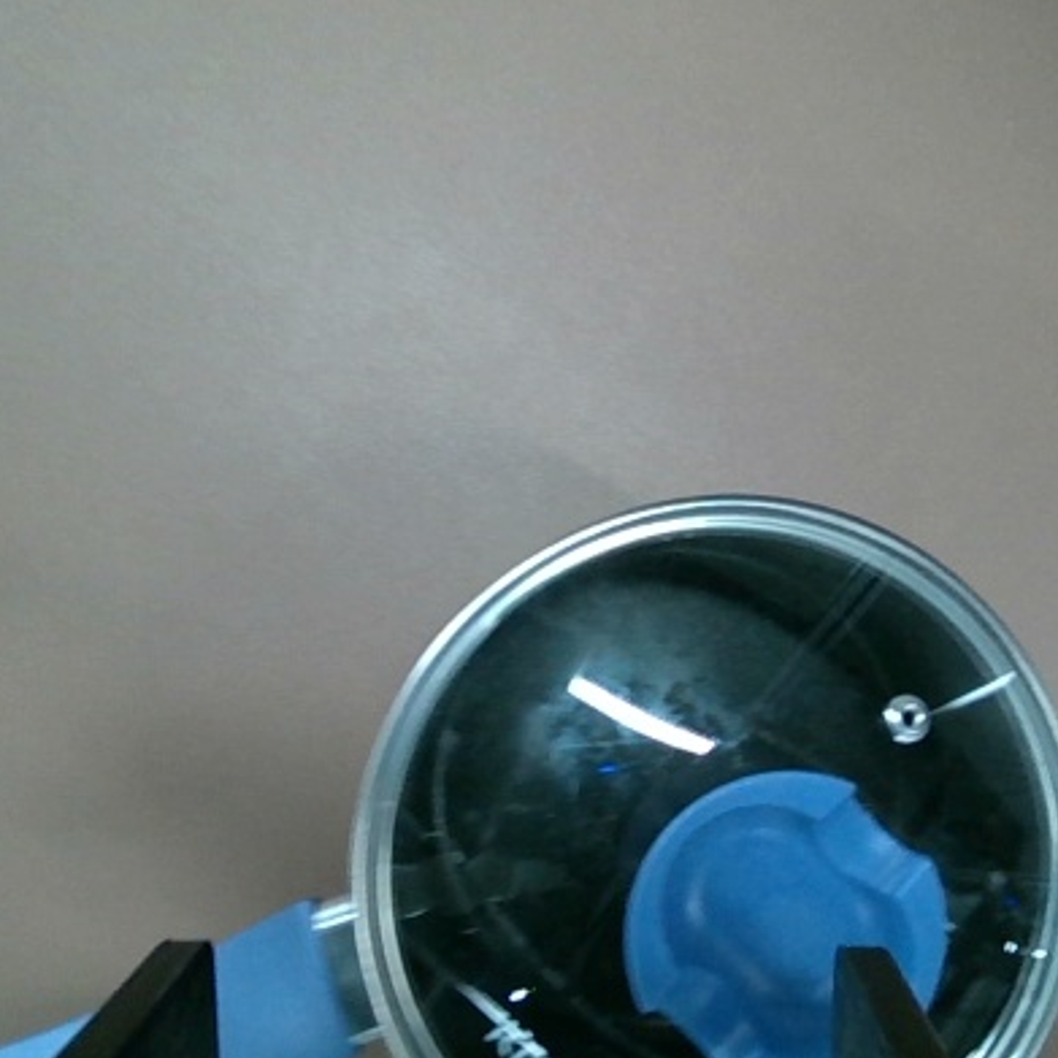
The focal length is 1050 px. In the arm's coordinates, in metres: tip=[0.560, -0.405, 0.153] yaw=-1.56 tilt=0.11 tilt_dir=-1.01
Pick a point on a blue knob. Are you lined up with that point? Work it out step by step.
Blue knob: pixel (786, 967)
Spot straight below the gripper: (518, 793)
Gap right in the picture ≈ 0.048 m
Gap up in the picture ≈ -0.013 m
Picture right, in the arm's axes = (cos(yaw), sin(yaw)) = (cos(-1.56), sin(-1.56)) = (0.011, -1.000)
Picture up, in the arm's axes = (-sin(yaw), cos(yaw)) = (1.000, 0.011)
Move = gap right × picture right + gap up × picture up = 0.048 × (0.011, -1.000) + (-0.013) × (1.000, 0.011) = (-0.012, -0.048) m
New position = tip + move = (0.560, -0.405) + (-0.012, -0.048) = (0.548, -0.453) m
Distance to move = √((-0.012)² + (-0.048)²) = 0.049 m
Lined up (within 0.02 m)? 0.049 ≥ 0.02, so no
